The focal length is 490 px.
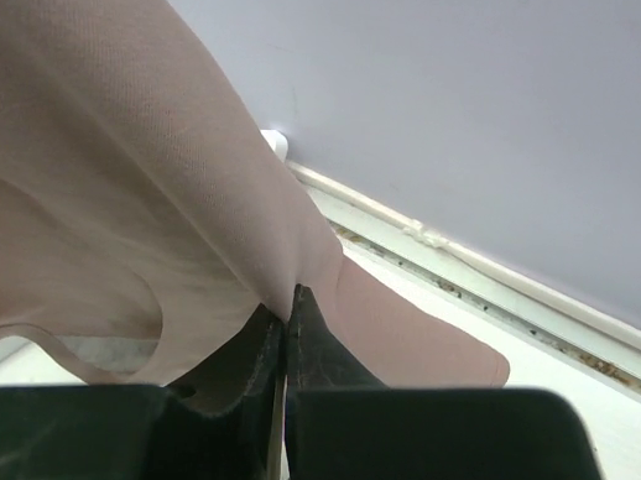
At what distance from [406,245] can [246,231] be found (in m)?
0.248

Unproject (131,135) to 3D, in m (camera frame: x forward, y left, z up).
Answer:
(0.108, 0.042, 0.024)

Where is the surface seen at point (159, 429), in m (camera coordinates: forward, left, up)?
(0.032, 0.011, -0.013)

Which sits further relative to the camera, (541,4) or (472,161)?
(472,161)

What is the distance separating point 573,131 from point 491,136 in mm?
44

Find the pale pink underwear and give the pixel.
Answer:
(95, 160)

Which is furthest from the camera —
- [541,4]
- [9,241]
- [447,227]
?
[447,227]

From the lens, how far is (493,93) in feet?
0.826

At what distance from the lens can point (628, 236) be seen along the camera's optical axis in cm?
25.6

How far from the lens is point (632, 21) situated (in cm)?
19.0

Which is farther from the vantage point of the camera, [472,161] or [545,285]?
[545,285]

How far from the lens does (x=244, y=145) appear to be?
0.398 feet

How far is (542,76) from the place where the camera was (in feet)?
0.748

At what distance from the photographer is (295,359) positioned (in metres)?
0.090

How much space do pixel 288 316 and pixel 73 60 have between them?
0.237 feet

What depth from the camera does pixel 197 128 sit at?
0.365ft

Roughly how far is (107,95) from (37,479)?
0.296 feet

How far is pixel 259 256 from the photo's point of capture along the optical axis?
12.6cm
